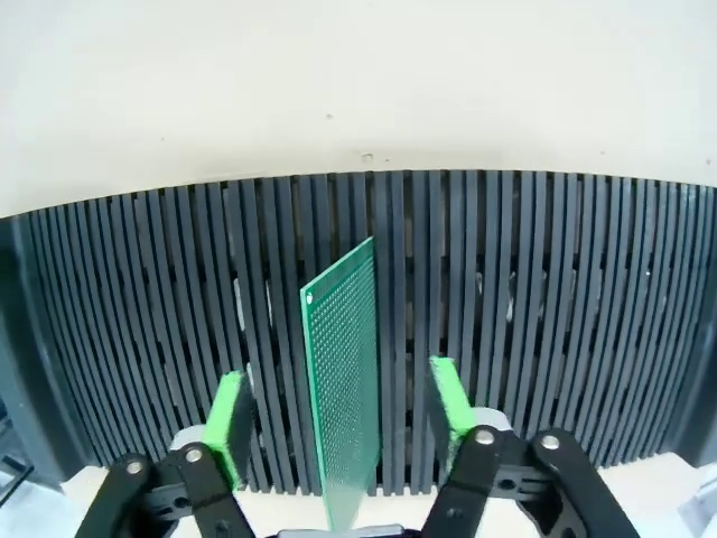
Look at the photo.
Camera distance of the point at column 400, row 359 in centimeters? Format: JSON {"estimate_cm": 18.4}
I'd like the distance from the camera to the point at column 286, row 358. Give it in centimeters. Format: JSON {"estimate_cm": 18.7}
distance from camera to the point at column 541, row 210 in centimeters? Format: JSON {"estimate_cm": 16.2}
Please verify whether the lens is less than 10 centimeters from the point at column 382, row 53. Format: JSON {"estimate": false}
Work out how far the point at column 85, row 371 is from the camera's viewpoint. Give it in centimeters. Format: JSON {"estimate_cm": 19.5}
